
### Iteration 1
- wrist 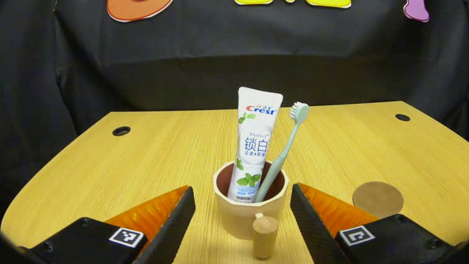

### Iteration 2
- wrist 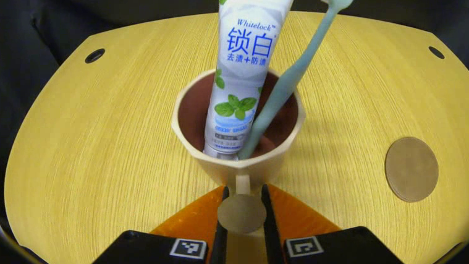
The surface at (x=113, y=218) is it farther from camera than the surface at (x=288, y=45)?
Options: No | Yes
No

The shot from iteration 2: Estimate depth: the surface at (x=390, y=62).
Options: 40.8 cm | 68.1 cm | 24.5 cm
24.5 cm

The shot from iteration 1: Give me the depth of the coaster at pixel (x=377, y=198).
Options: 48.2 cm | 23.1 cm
23.1 cm

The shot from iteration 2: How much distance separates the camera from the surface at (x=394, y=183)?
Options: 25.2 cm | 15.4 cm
15.4 cm

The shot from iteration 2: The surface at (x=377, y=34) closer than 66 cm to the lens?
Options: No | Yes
Yes

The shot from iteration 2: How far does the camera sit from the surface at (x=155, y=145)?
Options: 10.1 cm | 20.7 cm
20.7 cm

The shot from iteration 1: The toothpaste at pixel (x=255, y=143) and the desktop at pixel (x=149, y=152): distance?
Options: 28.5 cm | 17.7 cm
28.5 cm

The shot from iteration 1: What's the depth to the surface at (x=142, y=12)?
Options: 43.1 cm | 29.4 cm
43.1 cm

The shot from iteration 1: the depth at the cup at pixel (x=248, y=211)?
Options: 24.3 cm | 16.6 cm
16.6 cm

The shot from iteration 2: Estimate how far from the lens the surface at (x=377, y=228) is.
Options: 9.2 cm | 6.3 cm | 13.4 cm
13.4 cm

